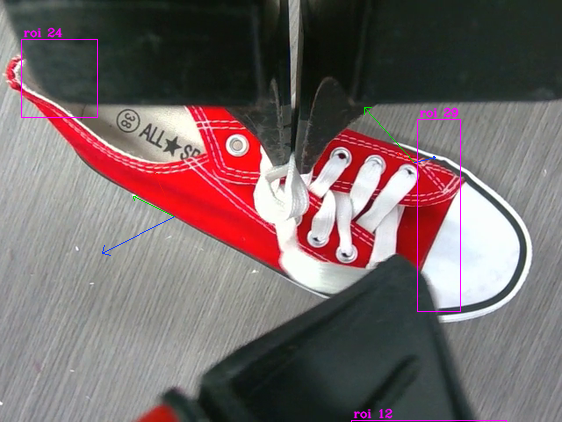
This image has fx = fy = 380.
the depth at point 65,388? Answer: ~24.0cm
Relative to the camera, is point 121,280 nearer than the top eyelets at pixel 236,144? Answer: no
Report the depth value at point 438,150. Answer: ~21.7cm
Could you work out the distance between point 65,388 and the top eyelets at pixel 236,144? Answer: ~19.7cm
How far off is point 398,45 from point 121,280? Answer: ~23.6cm
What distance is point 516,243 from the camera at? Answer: ~17.1cm
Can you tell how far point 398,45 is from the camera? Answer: ~3.5cm
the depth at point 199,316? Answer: ~23.2cm
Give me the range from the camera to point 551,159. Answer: ~21.1cm
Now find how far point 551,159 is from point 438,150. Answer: ~6.3cm
